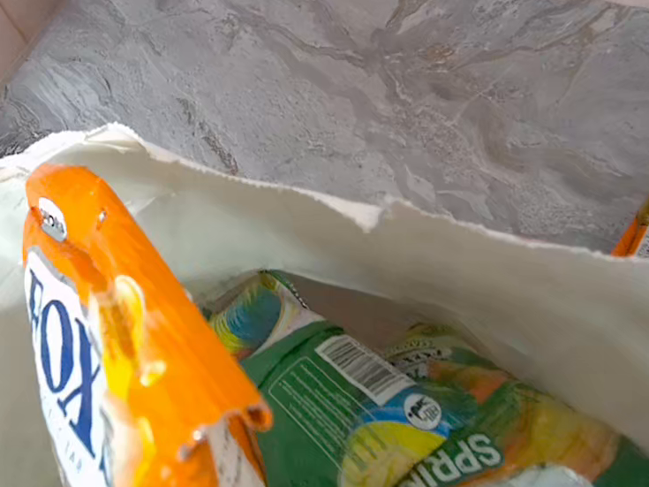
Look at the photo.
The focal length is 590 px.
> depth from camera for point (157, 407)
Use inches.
Around 3.1 in.
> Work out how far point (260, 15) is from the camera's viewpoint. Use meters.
Around 0.565 m.
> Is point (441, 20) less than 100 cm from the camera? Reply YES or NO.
YES.
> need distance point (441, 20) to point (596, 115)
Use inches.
Around 5.3 in.
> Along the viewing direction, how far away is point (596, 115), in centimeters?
Around 46.6 cm.
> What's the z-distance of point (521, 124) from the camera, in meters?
Around 0.472 m.
